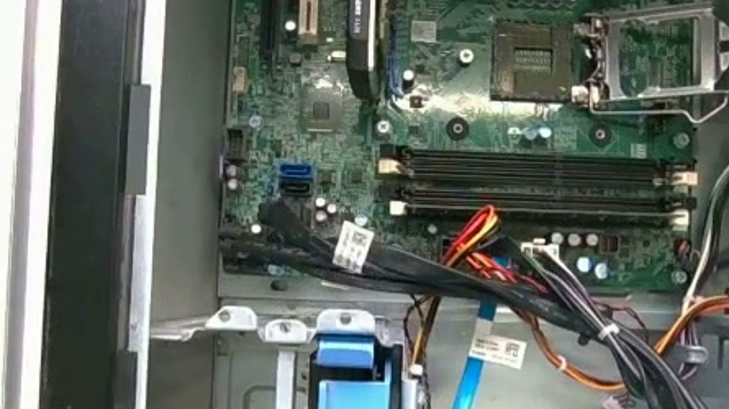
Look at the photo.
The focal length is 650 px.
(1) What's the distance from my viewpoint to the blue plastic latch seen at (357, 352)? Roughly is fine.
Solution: The blue plastic latch seen at (357, 352) has a depth from the camera of 8 in.
